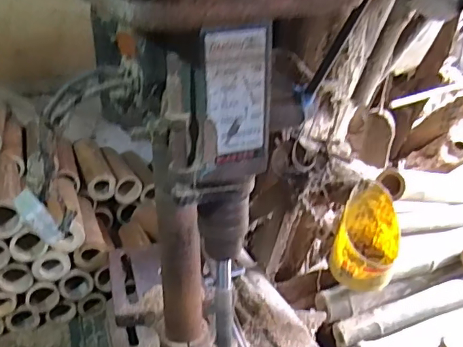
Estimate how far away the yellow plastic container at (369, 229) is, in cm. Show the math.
Endpoints: (384, 187), (351, 290)
Physical size ≈ 16.2 cm
Size in pixels = √((384 - 351)² + (290 - 187)²) = 108 px
Focal length ≈ 480 px
Depth = focal length · physical size / size in pixels = 480 · 16.2 / 108 = 72.0 cm
